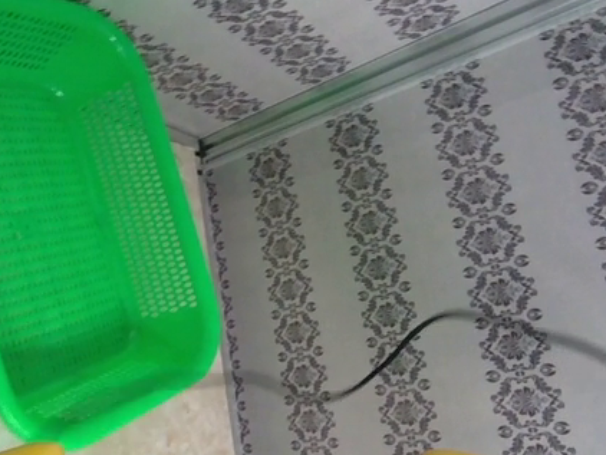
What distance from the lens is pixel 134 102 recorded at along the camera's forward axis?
0.583m

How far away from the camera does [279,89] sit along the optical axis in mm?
766

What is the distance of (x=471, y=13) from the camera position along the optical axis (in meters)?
0.680

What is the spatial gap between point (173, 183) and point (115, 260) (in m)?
0.107

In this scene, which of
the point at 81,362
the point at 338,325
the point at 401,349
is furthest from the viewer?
the point at 338,325

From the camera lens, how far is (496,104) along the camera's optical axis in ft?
2.242

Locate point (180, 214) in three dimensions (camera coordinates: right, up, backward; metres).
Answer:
(-0.127, 0.013, -0.579)

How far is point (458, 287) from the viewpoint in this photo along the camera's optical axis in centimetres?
67.4

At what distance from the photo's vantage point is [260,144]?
0.831 meters

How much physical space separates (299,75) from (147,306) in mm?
353

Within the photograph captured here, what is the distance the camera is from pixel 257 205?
2.716 ft

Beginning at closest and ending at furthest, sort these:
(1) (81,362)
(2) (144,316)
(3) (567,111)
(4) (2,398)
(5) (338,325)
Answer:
(4) (2,398) → (1) (81,362) → (2) (144,316) → (3) (567,111) → (5) (338,325)

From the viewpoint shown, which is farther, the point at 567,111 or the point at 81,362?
the point at 567,111

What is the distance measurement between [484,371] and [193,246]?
1.160ft

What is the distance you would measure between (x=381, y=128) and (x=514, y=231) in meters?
0.211

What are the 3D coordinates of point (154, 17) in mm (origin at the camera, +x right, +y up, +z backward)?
(-152, 214, -579)

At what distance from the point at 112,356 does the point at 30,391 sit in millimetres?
102

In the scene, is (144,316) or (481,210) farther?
(481,210)

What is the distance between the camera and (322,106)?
0.773 meters

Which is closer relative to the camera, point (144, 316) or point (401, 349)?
point (144, 316)

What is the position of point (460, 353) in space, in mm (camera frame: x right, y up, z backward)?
(179, -146, -662)

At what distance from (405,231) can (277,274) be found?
0.190 metres

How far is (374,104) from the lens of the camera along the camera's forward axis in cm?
75.9
